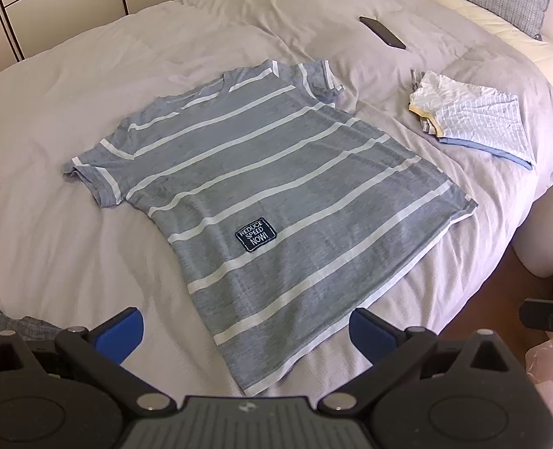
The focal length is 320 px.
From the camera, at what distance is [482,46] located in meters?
0.80

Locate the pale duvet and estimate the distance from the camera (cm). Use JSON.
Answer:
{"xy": [19, 200], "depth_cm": 46.1}

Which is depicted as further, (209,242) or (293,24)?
(293,24)

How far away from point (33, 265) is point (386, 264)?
1.769 ft

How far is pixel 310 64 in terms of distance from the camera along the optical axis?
27.93 inches

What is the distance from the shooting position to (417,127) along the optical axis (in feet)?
2.03

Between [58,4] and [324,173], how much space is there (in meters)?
1.92

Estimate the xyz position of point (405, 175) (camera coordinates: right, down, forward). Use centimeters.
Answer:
(21.7, -8.3, 50.4)

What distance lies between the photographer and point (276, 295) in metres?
0.39

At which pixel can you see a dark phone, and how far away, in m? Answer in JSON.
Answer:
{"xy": [382, 32], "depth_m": 0.744}

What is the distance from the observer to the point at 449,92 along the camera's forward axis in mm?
649

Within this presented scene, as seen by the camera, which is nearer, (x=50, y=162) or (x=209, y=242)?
(x=209, y=242)

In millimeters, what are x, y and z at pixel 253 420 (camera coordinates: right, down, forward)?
(-4, 39, 55)

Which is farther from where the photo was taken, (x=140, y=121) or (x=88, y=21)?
(x=88, y=21)

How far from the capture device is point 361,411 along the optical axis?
2.30 inches

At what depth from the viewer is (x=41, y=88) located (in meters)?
0.67

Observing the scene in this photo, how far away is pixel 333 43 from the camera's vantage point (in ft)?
2.40

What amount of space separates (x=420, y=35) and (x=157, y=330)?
103.7cm

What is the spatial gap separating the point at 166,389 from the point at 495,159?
74.1cm
